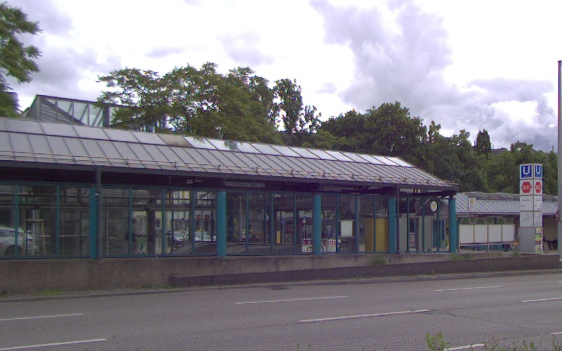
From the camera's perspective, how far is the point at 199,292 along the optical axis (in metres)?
12.4

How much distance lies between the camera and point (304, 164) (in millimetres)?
18773

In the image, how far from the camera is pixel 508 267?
64.9 ft

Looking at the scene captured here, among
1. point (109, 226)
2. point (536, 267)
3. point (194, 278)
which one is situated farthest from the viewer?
point (109, 226)

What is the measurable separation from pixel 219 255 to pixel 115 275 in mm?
2905

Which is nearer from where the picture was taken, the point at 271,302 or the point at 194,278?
the point at 271,302

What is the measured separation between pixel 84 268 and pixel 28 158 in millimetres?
2884

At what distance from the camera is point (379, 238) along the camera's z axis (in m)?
19.4

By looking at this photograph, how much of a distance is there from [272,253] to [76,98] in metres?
18.1

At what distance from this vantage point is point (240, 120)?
26943 millimetres

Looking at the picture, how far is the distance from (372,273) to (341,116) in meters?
51.0

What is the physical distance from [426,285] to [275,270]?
4534 mm

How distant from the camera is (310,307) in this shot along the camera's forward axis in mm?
9772

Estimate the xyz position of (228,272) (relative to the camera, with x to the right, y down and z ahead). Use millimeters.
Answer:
(-1497, 2707, 14855)

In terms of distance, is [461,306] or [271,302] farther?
[271,302]

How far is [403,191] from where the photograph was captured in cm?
2326

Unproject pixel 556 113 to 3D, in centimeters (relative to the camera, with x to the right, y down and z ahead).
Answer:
(1542, -337, 2720)

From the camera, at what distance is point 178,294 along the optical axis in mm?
12123

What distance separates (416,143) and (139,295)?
50.8 metres

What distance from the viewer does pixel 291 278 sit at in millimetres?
15236

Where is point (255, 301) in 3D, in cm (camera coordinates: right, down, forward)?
(-53, 259, 1081)

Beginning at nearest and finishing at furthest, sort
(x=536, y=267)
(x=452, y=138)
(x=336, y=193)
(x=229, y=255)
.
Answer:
(x=229, y=255) → (x=336, y=193) → (x=536, y=267) → (x=452, y=138)

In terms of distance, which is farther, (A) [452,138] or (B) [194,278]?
(A) [452,138]
